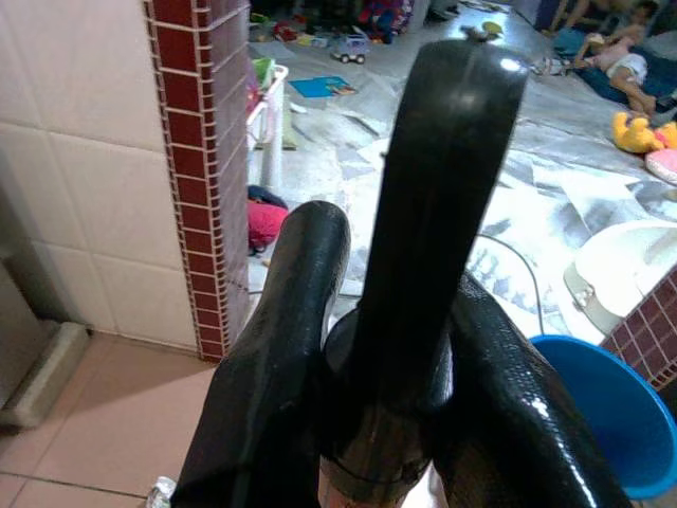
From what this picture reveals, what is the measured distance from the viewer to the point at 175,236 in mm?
717

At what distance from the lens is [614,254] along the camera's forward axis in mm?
1239

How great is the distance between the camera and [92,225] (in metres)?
0.739

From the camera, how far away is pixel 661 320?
87.2cm

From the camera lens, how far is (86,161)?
0.648 metres

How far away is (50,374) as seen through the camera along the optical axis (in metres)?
0.826

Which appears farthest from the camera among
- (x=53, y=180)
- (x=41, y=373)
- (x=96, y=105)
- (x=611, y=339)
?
(x=611, y=339)

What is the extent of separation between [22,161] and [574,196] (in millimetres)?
1673

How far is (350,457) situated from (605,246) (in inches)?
54.86

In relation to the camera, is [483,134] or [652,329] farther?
[652,329]

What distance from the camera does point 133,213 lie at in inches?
27.62

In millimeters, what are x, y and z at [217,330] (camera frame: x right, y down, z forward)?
(-244, 158, 873)

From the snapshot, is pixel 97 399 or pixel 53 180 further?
pixel 97 399

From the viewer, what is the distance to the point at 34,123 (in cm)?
62.1

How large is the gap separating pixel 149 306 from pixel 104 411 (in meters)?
0.222

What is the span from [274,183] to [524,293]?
809mm

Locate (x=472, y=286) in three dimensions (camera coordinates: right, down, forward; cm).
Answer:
(2.5, 0.6, 8.1)

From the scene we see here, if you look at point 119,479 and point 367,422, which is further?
point 119,479

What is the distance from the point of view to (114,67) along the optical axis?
543 mm

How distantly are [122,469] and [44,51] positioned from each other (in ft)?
2.297

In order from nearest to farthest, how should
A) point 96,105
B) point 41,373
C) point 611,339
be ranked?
point 96,105 → point 41,373 → point 611,339

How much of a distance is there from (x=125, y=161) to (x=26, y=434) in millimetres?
572

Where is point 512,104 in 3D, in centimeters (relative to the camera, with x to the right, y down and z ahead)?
(2.3, -1.9, 5.7)
